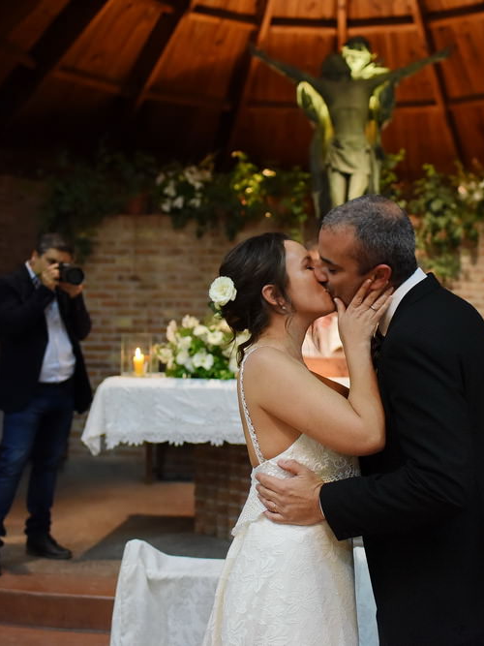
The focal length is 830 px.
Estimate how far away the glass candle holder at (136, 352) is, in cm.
488.3
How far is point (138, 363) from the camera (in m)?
4.594
